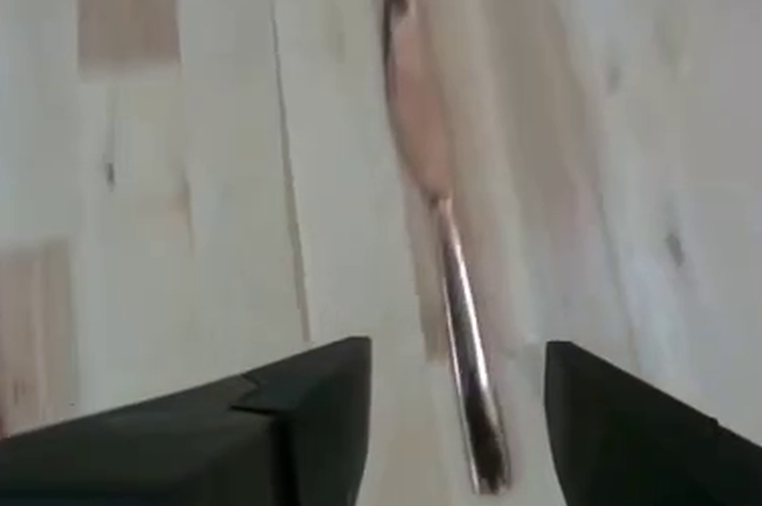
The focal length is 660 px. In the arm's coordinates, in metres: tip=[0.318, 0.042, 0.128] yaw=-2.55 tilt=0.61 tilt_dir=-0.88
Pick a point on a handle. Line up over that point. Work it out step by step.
Handle: at (479, 396)
Spot straight below the gripper: (449, 397)
Offset right in the picture ≈ 0.011 m
Offset up in the picture ≈ 0.000 m
Picture right, in the arm's axes = (cos(yaw), sin(yaw)) = (cos(-2.55), sin(-2.55)) = (-0.830, -0.558)
Picture up, in the arm's axes = (-sin(yaw), cos(yaw)) = (0.558, -0.830)
Move = offset right × picture right + offset up × picture up = 0.011 × (-0.830, -0.558) + 0.000 × (0.558, -0.830) = (-0.009, -0.006) m
Goal = tip + move = (0.318, 0.042) + (-0.009, -0.006) = (0.309, 0.036) m
Distance to move = √((-0.009)² + (-0.006)²) = 0.011 m
Lined up to begin with (within 0.02 m)? 0.011 < 0.02, so yes
